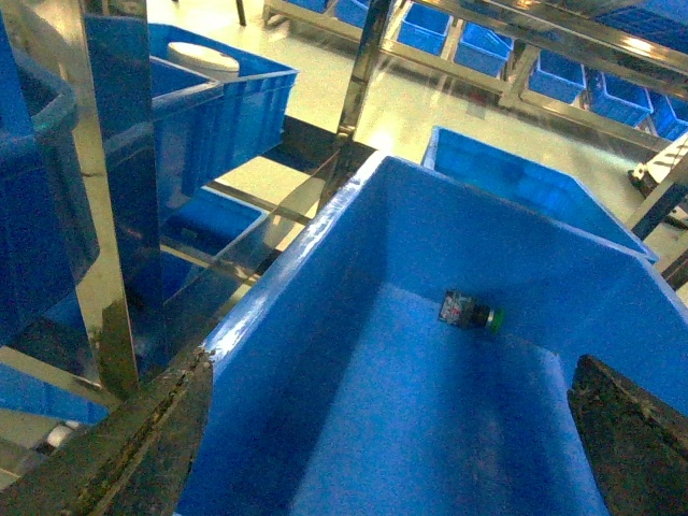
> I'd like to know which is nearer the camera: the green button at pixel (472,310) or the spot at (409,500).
The spot at (409,500).
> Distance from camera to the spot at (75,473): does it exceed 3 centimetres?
Yes.
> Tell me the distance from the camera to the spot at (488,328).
56.9 centimetres.
